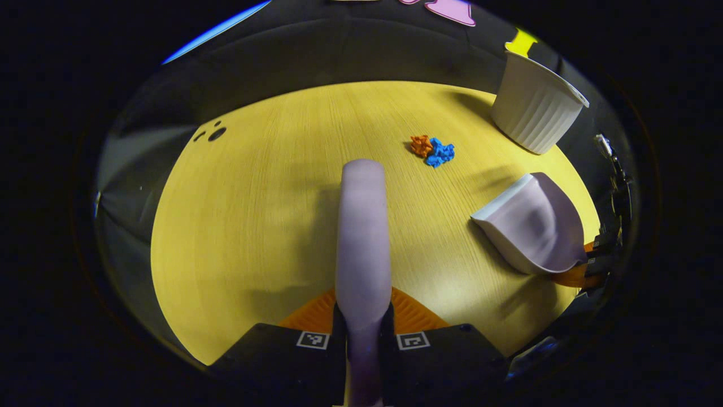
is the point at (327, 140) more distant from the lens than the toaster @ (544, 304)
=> I can't answer that: there isn't a toaster in the photo.
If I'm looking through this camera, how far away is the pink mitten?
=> There isn't a pink mitten in this view.
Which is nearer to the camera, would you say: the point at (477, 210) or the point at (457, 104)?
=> Closer: the point at (477, 210)
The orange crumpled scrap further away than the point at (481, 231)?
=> Yes.
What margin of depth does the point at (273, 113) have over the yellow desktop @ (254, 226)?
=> The point at (273, 113) is 4.6 in farther back.
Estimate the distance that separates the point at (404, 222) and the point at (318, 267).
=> Looks like 4.3 in.
